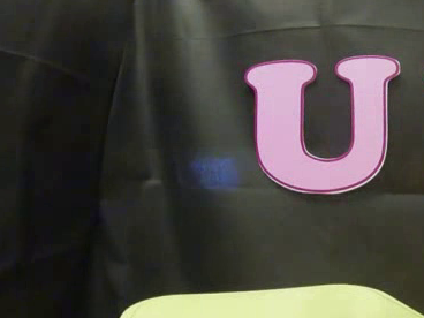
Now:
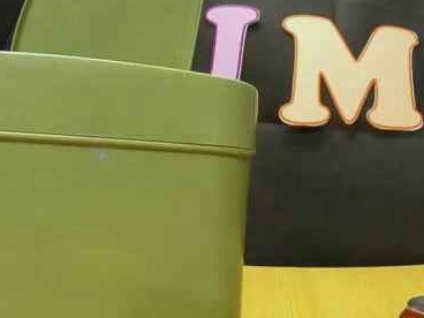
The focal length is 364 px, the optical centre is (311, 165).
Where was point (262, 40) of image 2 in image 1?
[406, 97]
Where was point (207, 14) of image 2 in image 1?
[338, 69]
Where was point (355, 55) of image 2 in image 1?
out of view
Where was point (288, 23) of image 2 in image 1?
out of view
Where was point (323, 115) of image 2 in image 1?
out of view
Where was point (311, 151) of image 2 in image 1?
out of view
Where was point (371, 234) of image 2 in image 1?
out of view
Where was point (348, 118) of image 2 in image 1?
out of view
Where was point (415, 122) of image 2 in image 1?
out of view
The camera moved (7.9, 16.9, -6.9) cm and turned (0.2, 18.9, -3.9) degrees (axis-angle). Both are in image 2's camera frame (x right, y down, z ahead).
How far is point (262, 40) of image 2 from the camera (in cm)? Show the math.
Same point in image 1: (406, 97)
Lens distortion: too large to triangulate
Depth ≈ 73.3 cm
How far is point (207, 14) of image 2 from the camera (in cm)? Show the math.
Same point in image 1: (338, 69)
Lens distortion: too large to triangulate
Depth ≈ 70.8 cm
